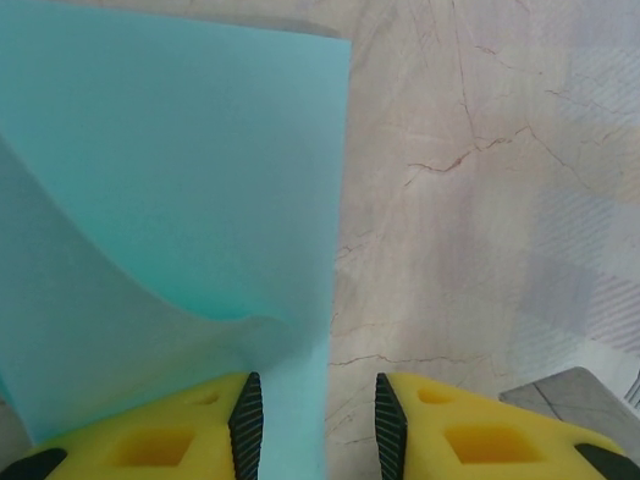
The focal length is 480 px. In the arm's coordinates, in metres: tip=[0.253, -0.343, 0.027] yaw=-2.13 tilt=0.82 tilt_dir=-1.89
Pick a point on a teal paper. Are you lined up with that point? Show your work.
Teal paper: at (137, 167)
Spot straight below the gripper: (279, 374)
Error right in the picture ≈ -0.026 m
Error up in the picture ≈ 0.047 m
Picture right, in the arm's axes = (cos(yaw), sin(yaw)) = (cos(-2.13), sin(-2.13)) = (-0.531, -0.848)
Picture up, in the arm's axes = (-sin(yaw), cos(yaw)) = (0.848, -0.531)
Move = error right × picture right + error up × picture up = -0.026 × (-0.531, -0.848) + 0.047 × (0.848, -0.531) = (0.054, -0.003) m
Target = tip + move = (0.253, -0.343) + (0.054, -0.003) = (0.307, -0.346) m
Length of the move = √(0.054² + (-0.003)²) = 0.054 m
Lined up (within 0.02 m)? 0.054 ≥ 0.02, so no
